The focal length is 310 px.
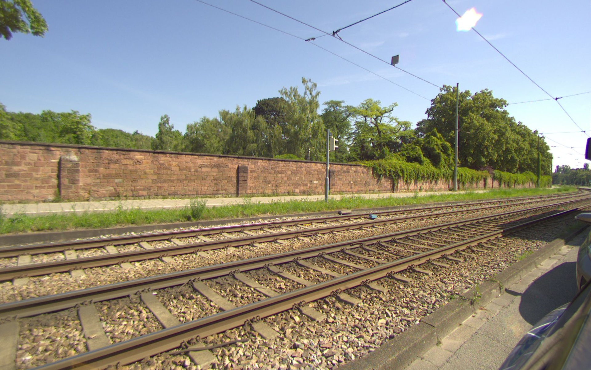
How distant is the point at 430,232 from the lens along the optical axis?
875 cm

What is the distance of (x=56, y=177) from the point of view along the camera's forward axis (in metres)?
11.1

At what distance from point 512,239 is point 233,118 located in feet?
145

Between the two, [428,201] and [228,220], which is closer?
[228,220]

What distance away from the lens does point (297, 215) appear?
1067cm

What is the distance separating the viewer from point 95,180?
1186cm

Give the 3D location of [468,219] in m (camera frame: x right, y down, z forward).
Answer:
(6.26, 1.30, 10.78)

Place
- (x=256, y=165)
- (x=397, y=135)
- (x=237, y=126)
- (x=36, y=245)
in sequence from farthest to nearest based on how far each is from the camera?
1. (x=237, y=126)
2. (x=397, y=135)
3. (x=256, y=165)
4. (x=36, y=245)

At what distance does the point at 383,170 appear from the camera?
2392 cm

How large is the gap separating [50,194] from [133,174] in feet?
9.20

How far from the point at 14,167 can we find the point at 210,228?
7.92 metres

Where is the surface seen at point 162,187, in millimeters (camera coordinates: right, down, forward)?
(-5697, 267, 13473)

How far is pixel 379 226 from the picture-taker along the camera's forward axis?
9434 millimetres

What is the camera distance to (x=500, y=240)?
25.2ft

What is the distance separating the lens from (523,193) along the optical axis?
30008mm

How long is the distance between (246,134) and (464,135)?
110ft

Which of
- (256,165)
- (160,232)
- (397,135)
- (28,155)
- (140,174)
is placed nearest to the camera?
(160,232)

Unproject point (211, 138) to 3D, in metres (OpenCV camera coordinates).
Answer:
(-18.41, -9.43, 70.61)

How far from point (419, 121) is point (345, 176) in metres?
66.3

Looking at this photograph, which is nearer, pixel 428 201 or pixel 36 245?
pixel 36 245

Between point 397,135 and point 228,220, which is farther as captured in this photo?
point 397,135

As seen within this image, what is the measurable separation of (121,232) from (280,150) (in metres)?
38.9

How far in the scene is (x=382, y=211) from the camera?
12657 millimetres
